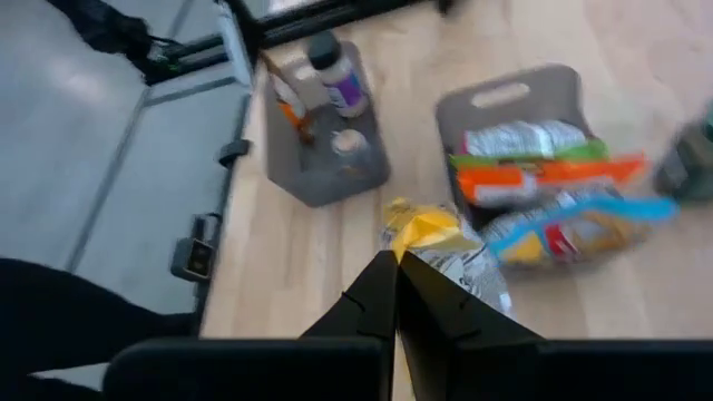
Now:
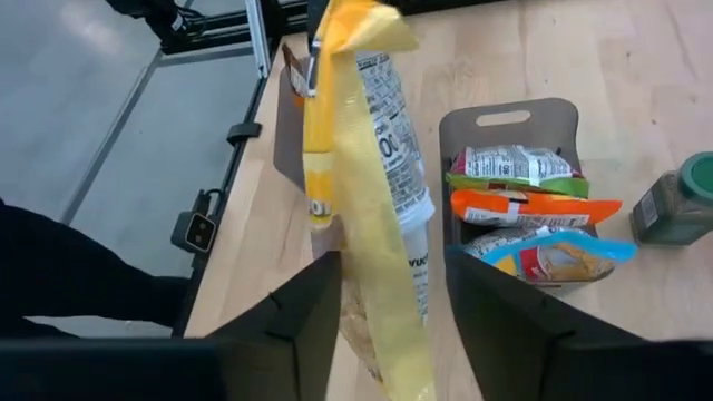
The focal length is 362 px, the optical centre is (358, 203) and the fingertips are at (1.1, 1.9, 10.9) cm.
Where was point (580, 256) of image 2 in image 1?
[611, 223]
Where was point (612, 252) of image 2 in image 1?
[648, 212]
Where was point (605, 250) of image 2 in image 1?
[640, 211]
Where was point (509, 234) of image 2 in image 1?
[529, 211]
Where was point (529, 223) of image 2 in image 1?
[548, 195]
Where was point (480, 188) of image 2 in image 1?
[489, 166]
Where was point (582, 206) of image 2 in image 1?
[604, 167]
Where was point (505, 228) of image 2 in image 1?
[521, 206]
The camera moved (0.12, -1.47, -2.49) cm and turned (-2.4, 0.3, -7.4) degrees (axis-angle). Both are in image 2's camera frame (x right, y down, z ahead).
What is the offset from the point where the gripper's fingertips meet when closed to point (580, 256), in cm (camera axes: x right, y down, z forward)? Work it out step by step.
Same point in image 1: (611, 223)
Lens distortion: small
With the camera's turn undone = (611, 223) rotated by (2.4, -0.3, 7.4) degrees = (604, 240)
Disparity in x = 604 - 580 = 24 px
Pixels from centre = 604 - 358 = 246 px
Depth = (focal length * move right - pixels from centre * move ahead) / disparity = (362 * 0.12 - 246 * (-2.49)) / 24 = (43.44 - (-612.54)) / 24 = 655.98 / 24 = 27.3 cm
Right of the camera: about 17.0 cm
Down from the camera: about 4.1 cm
Offset = (right, down, depth) - fingertips = (17.0, 4.1, 27.3) - (1.1, 1.9, 10.9) = (15.9, 2.2, 16.4) cm
Between the fingers? no
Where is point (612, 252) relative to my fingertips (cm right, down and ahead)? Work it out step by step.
Same point in image 1: (648, 212)
Lens distortion: small
With the camera's turn undone = (648, 212) rotated by (2.4, -0.3, 7.4) degrees = (642, 234)
Disparity in x = 642 - 612 = 30 px
Pixels from centre = 642 - 358 = 284 px
Depth = (focal length * move right - pixels from centre * move ahead) / disparity = (362 * 0.12 - 284 * (-2.49)) / 30 = (43.44 - (-707.16)) / 30 = 750.6 / 30 = 25.0 cm
Right of the camera: about 17.8 cm
Down from the camera: about 3.4 cm
Offset = (right, down, depth) - fingertips = (17.8, 3.4, 25.0) - (1.1, 1.9, 10.9) = (16.7, 1.5, 14.1) cm
Between the fingers? no
